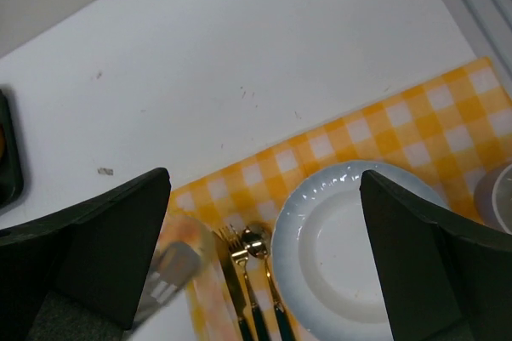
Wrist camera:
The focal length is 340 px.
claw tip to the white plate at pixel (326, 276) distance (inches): 12
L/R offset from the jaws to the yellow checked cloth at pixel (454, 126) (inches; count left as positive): -8
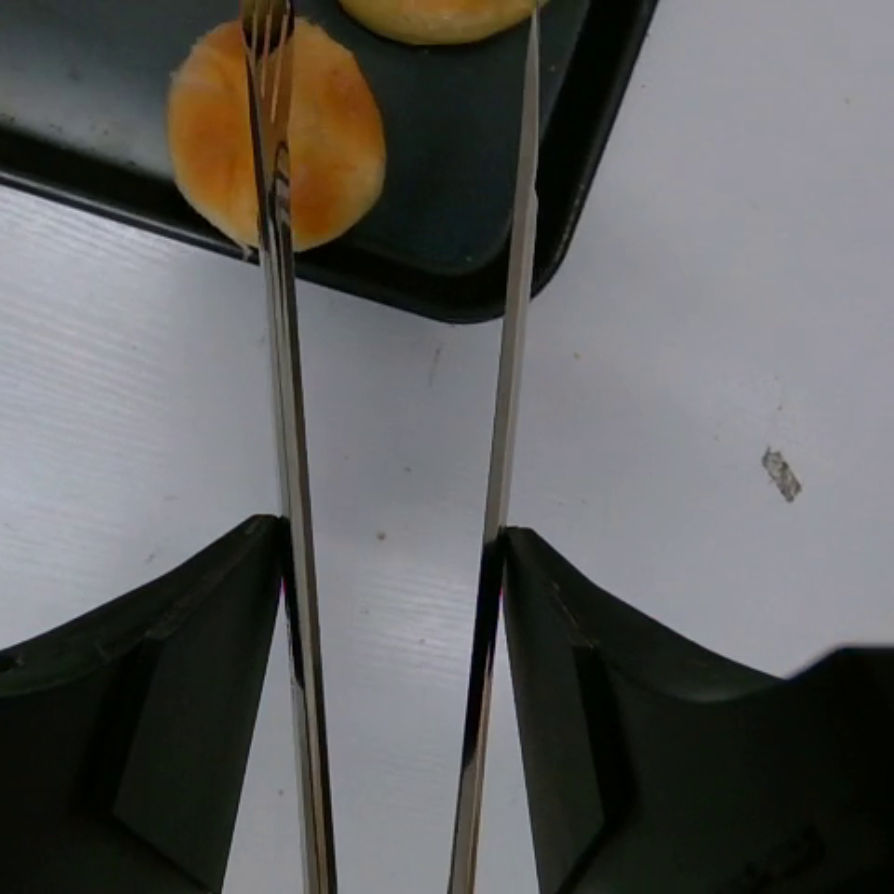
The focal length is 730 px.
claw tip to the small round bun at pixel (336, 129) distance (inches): 5
